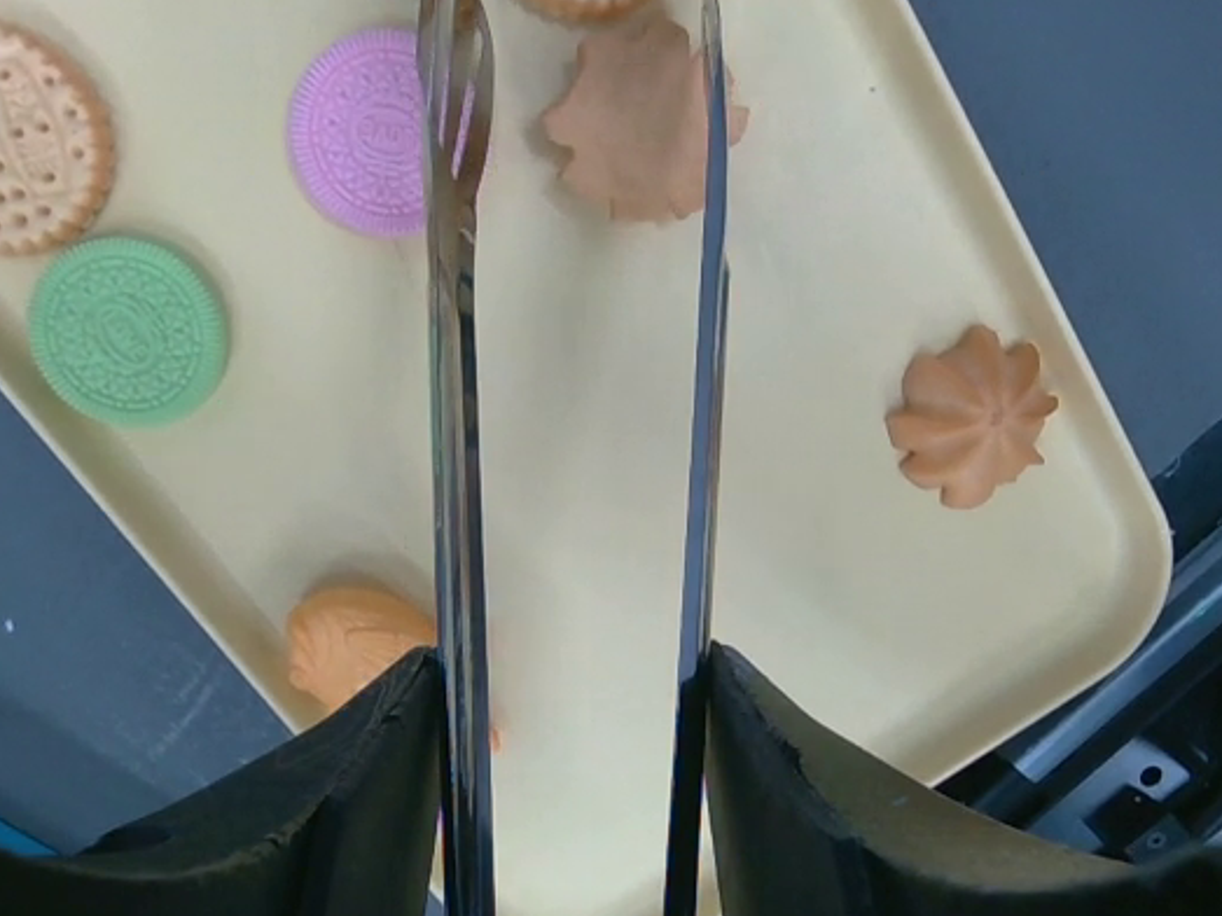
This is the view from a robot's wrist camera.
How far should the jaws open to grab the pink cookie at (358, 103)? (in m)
0.030 m
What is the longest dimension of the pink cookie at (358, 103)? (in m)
Roughly 0.043 m.
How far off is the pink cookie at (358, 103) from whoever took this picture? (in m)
About 0.207 m.
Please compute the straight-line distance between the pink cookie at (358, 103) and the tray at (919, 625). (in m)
Close to 0.197 m.
